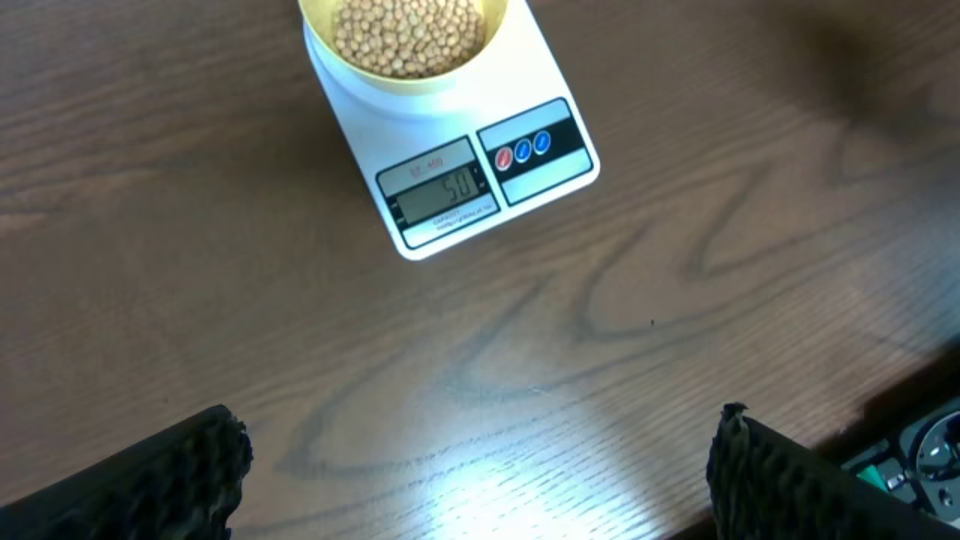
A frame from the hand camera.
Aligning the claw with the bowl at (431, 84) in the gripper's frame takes 3.0 cm to the left and 4.5 cm up.
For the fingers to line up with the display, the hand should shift 2.4 cm to the left.
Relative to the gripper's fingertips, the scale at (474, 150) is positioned 0.6 cm to the left, 0.1 cm up and 25.6 cm forward.
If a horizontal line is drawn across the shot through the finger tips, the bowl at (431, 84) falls above it.
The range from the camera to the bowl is 27.7 cm.
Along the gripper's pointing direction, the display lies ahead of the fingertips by 24.2 cm.
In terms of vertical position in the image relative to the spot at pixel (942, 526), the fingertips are further up.
